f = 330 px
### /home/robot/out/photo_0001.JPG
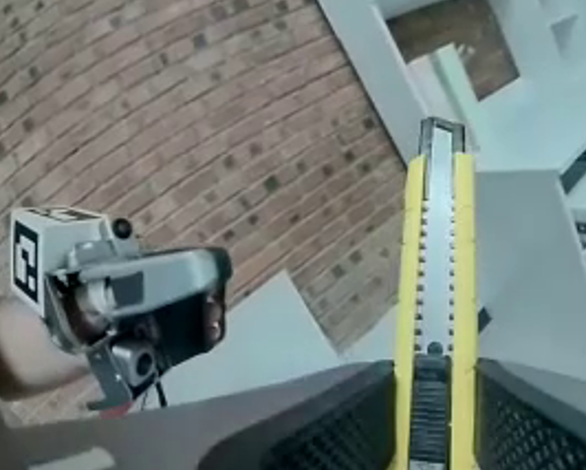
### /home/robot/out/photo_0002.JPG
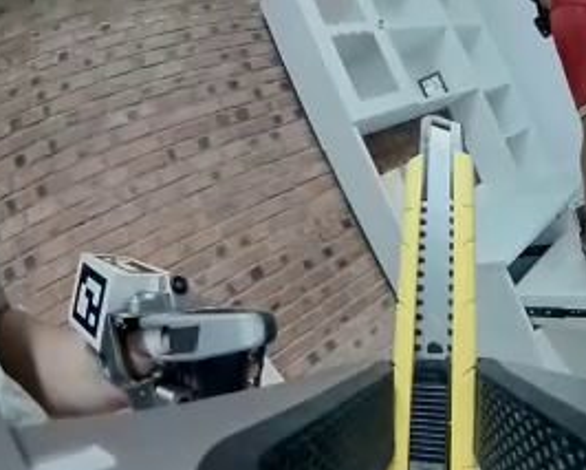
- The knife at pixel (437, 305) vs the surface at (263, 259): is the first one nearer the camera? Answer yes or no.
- Yes.
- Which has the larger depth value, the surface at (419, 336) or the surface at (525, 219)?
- The surface at (525, 219).
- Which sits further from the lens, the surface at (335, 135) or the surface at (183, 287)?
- The surface at (335, 135).
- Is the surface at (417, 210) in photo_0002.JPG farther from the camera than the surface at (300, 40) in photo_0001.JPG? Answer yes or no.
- No.
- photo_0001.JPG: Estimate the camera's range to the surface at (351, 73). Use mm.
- Approx. 1045 mm.
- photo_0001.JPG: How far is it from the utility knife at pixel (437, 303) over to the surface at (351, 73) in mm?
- Approx. 1102 mm.
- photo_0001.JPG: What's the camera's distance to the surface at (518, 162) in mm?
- Approx. 615 mm.
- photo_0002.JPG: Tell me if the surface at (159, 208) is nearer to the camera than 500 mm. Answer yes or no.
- No.
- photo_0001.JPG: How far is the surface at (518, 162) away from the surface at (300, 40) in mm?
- Approx. 775 mm.
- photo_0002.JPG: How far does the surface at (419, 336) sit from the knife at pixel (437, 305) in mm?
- Approx. 12 mm.
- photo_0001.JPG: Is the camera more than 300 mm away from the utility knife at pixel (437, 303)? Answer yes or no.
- No.
